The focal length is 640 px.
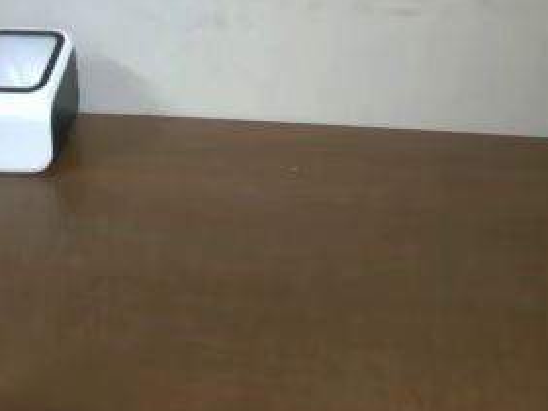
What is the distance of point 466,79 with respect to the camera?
609 mm

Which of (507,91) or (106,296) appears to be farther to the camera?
(507,91)

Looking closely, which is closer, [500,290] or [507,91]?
[500,290]

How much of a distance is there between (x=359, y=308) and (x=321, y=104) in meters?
0.288

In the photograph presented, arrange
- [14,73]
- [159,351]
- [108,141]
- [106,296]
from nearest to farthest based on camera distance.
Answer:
[159,351] < [106,296] < [14,73] < [108,141]

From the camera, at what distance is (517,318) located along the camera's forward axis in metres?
0.392

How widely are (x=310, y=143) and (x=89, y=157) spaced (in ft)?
0.667

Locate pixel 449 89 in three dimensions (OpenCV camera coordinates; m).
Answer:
(0.169, -0.113, 0.615)

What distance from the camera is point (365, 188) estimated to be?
0.527m

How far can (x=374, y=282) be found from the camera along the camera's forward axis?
16.45 inches

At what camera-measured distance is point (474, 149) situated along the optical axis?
60.1cm

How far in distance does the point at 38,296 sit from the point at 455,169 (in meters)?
0.361

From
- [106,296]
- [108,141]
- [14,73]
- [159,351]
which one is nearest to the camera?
[159,351]

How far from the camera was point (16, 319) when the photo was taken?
1.222 ft

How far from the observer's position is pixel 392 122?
63.6cm

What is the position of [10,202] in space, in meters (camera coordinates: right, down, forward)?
(-0.205, -0.003, 0.489)

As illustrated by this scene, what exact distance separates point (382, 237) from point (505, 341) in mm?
120

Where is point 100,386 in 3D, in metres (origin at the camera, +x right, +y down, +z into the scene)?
(-0.090, 0.094, 0.331)

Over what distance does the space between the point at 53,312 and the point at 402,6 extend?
1.322ft

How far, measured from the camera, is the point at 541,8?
0.573m

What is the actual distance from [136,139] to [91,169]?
6.8cm

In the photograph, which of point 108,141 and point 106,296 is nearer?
point 106,296

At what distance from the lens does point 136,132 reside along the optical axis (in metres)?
0.611
